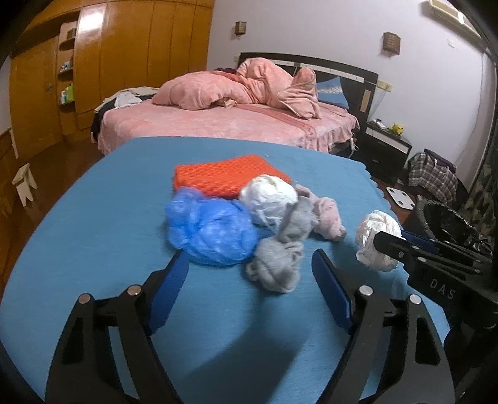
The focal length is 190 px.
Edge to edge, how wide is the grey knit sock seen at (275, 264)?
roughly 38 mm
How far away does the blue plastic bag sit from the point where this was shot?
roughly 159 mm
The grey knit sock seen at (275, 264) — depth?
roughly 140 mm
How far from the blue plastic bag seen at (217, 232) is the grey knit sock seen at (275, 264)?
roughly 55 mm
